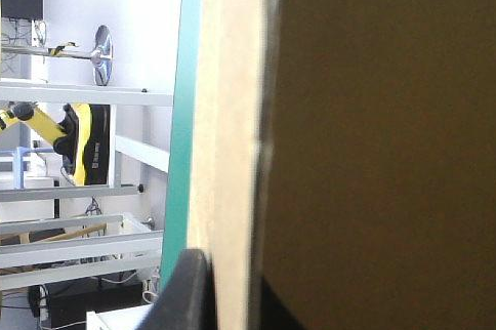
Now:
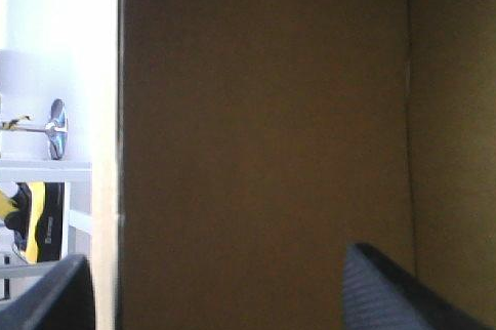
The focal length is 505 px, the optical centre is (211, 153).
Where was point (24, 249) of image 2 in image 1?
[72, 173]
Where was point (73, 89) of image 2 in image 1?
[118, 16]
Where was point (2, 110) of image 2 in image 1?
[48, 38]
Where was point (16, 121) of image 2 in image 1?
[62, 47]
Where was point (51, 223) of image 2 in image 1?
[98, 149]
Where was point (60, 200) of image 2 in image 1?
[107, 126]
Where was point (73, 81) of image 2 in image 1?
[118, 6]
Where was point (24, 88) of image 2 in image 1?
[69, 16]
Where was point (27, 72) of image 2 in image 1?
out of view
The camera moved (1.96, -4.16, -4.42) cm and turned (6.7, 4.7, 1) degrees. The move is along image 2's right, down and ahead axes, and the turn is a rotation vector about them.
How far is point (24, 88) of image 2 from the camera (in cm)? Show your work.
Match in image 1: (69, 16)
Lens distortion: small
With the camera's turn undone = (69, 16) rotated by (-6.7, -4.7, -1) degrees = (25, 78)
Disparity in y = 78 − 88 = -10 px
Pixels from centre = 78 − 153 = -75 px
Depth = (focal length × move down − pixels from centre × move ahead) ÷ disparity = (505 × (-4.16) − (-75) × (-4.42)) ÷ (-10) = (-2100.8 − 331.5) ÷ (-10) = -2432.3 ÷ (-10) = 243.2 cm
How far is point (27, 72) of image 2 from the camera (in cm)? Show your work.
Match in image 1: out of view, so can't triangulate
Estimated depth ≈ 241.4 cm
